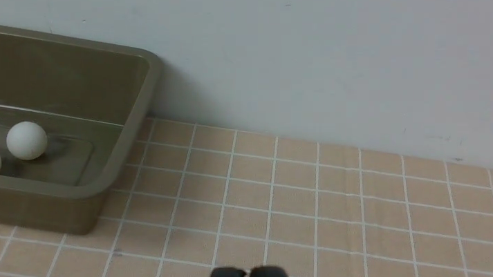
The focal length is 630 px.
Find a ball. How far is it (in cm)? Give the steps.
Pixel: (28, 137)
Edge pixels: (6, 140), (47, 140)
Size in the image = 47 - 6 = 41 px
Physical size ~ 4.0 cm
Depth = focal length * physical size / size in the image = 630 * 4.0 / 41 = 61.5 cm
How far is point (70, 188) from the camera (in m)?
0.52
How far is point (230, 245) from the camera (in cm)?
59.9
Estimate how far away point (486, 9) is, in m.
0.58
